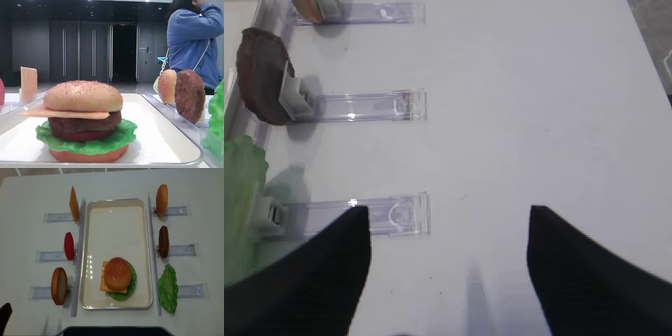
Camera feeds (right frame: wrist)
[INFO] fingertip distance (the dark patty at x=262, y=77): 260 mm.
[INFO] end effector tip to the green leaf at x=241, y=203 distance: 210 mm.
